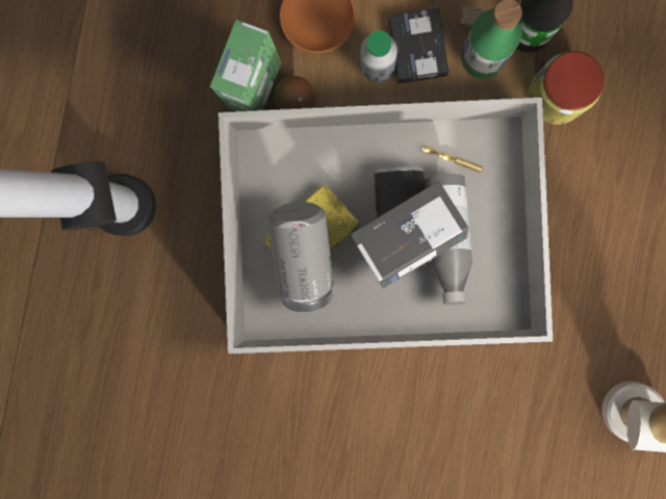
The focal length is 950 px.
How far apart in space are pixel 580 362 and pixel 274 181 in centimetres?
48.1

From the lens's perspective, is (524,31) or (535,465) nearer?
(524,31)

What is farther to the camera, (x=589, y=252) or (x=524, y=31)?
(x=589, y=252)

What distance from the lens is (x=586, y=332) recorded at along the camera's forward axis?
128.7 centimetres

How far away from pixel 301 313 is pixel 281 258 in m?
0.138

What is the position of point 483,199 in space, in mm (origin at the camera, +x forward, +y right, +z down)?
(1290, 204, -68)

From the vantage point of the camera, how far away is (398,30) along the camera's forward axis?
1267mm

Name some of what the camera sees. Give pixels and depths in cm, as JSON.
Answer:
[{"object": "bottle", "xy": [492, 40], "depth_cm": 112.6}, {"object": "box", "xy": [247, 69], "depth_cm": 112.8}]

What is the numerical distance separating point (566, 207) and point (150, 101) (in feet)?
1.925

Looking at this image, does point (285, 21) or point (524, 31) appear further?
point (285, 21)

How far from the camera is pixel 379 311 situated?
1293 mm

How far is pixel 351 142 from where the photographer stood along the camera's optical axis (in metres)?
1.297

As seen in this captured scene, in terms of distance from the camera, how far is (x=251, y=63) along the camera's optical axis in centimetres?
112.8

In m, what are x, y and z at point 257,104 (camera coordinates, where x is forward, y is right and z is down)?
(1.245, -0.099, -0.190)

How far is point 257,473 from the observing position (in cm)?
130.1

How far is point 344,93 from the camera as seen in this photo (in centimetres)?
130.1

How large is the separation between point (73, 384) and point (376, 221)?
0.493 metres

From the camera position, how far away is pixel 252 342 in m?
1.260
